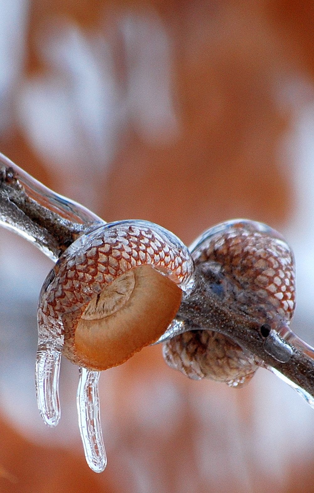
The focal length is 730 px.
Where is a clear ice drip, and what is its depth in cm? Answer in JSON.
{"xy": [90, 420], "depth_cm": 7.3}
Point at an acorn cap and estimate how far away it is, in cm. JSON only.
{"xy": [122, 318], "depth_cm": 7.0}
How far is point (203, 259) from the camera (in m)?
0.081
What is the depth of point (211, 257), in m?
0.080
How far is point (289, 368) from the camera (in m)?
0.073
